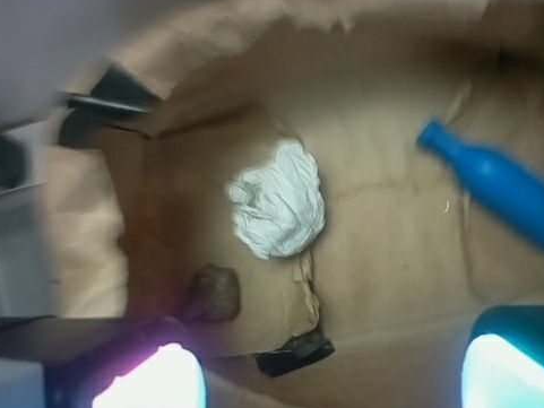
The crumpled white paper wad has a width of 5.7 centimeters.
Side to side, the width of the small dark brown rough rock is about 3.1 centimeters.
Measured point to point, the crumpled white paper wad at (x=276, y=201) and the torn brown paper bag at (x=382, y=262) are 8.4 centimeters apart.
The 3D distance between the small dark brown rough rock at (x=213, y=292) and the blue plastic bottle at (x=503, y=187) comes to 18.3 centimeters.
